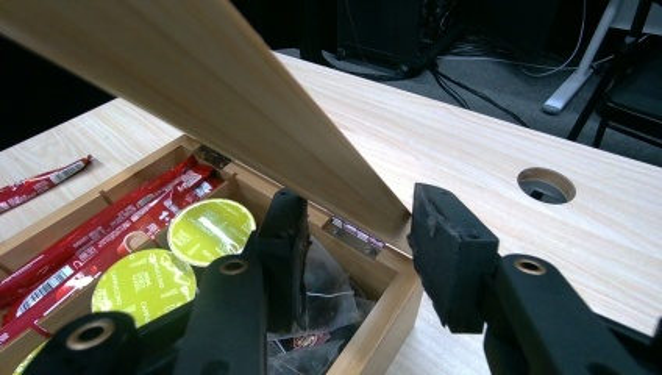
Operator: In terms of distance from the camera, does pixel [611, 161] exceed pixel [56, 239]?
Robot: yes
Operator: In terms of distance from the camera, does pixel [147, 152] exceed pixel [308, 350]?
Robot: yes
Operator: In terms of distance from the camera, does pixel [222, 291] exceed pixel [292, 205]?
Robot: no
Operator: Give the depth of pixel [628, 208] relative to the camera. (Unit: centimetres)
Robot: roughly 29.8 centimetres
